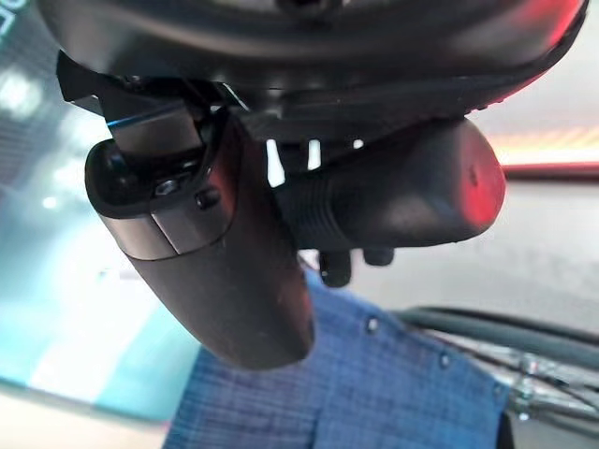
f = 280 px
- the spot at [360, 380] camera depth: 21.4 cm
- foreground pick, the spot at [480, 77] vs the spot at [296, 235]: the spot at [480, 77]
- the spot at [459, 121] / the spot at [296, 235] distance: 5.0 cm
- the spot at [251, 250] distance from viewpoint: 6.6 cm
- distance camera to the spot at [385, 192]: 7.1 cm
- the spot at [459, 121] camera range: 6.6 cm
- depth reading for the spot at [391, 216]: 7.1 cm
